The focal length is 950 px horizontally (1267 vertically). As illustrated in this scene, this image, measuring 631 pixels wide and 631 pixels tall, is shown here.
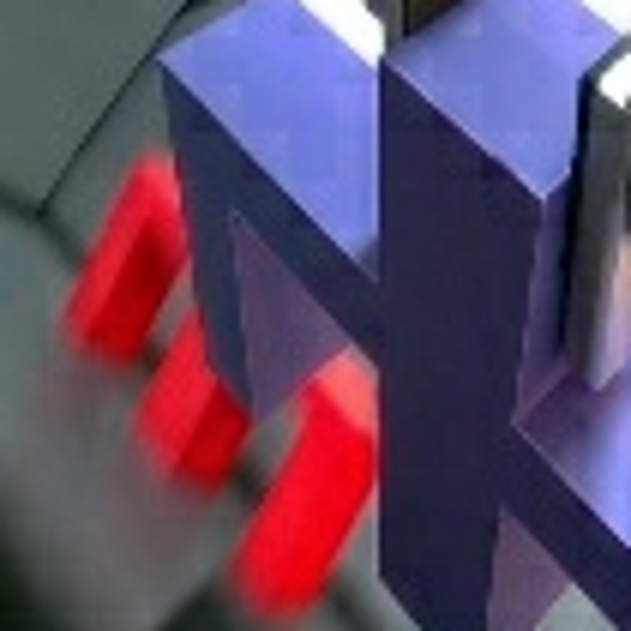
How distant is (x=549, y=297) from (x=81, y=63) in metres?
0.470

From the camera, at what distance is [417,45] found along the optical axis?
13.2 cm

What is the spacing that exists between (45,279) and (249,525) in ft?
0.469

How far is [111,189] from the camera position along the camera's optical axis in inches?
21.56

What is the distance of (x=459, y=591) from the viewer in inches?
6.68

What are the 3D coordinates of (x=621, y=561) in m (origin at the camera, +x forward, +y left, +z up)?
(0.128, -0.044, -0.026)

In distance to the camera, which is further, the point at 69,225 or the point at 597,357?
the point at 69,225

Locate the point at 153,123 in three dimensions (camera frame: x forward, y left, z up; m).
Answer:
(0.576, 0.092, 0.082)

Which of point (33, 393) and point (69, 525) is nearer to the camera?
point (69, 525)

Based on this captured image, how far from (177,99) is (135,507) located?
182mm

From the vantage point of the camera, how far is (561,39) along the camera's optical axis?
13.4 cm

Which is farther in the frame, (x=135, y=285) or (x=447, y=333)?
(x=135, y=285)

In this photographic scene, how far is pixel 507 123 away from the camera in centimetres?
12.3

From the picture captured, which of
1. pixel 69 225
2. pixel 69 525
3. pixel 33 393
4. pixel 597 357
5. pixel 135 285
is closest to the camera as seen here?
pixel 597 357

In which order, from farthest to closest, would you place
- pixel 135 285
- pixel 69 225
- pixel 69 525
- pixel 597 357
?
1. pixel 69 225
2. pixel 135 285
3. pixel 69 525
4. pixel 597 357

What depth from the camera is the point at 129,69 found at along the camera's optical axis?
1.934 feet

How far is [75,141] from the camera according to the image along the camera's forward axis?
550 millimetres

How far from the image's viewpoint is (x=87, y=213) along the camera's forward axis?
0.537 meters

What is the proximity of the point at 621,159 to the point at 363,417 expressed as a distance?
249mm

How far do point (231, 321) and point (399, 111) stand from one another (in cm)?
8.7

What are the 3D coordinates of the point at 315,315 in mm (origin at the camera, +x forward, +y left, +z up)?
(225, -1, 0)

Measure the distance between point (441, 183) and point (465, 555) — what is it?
0.186 ft

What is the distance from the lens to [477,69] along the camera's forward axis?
13.0 cm
